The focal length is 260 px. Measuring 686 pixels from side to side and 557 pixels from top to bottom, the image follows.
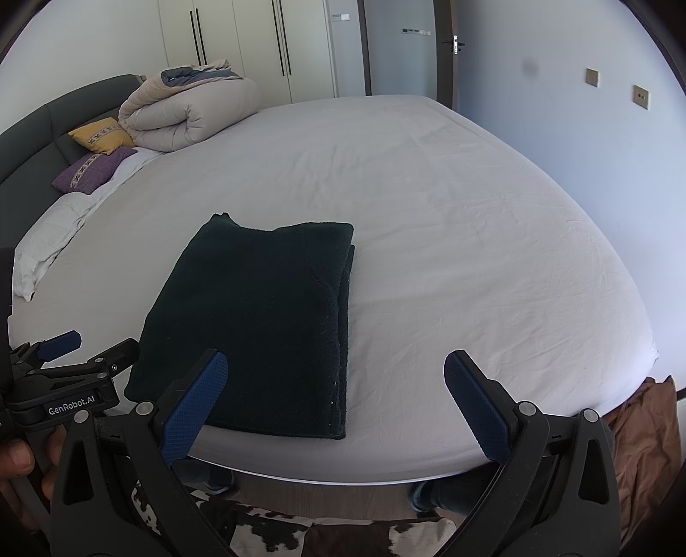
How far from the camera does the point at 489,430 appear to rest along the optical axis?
0.220ft

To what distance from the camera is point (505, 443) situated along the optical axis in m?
0.058

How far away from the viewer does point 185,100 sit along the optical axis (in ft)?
2.831

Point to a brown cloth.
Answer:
(643, 429)
